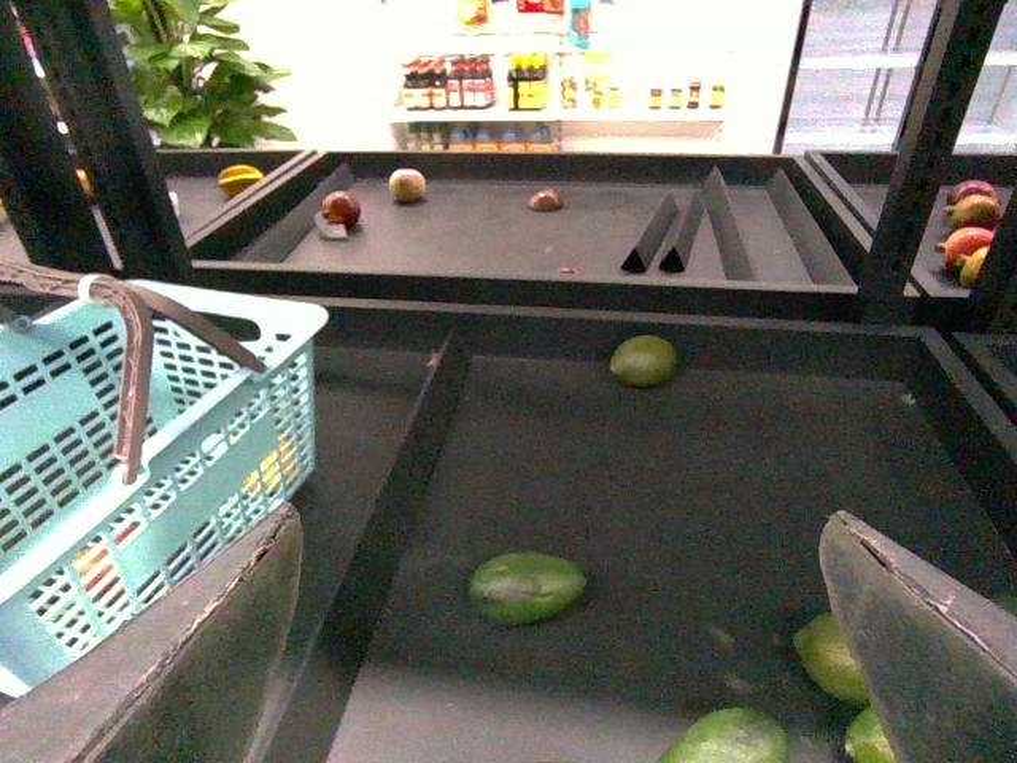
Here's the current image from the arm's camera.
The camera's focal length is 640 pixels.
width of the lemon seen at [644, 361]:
8.8 centimeters
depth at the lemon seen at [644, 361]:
82.7 centimeters
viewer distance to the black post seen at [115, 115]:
85.1 centimeters
